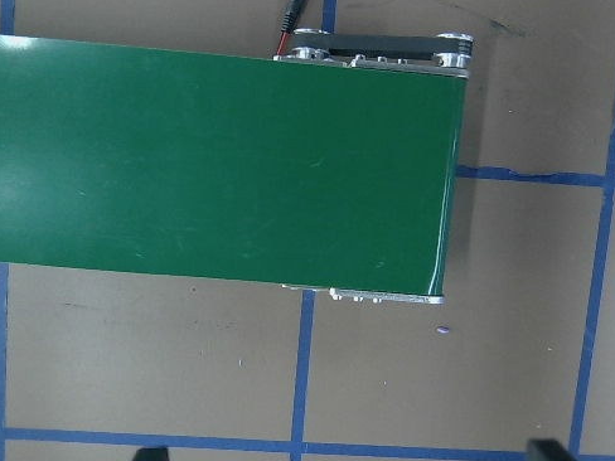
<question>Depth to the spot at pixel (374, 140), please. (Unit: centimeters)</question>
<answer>39.3 cm</answer>
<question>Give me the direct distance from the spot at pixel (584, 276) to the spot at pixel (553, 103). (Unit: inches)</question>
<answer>5.7 in</answer>
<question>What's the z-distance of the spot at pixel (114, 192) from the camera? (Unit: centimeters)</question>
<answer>38.8 cm</answer>
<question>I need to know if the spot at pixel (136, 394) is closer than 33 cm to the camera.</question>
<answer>no</answer>
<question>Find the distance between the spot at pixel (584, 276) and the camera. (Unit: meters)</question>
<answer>0.484 m</answer>
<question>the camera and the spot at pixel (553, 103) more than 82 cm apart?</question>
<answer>no</answer>
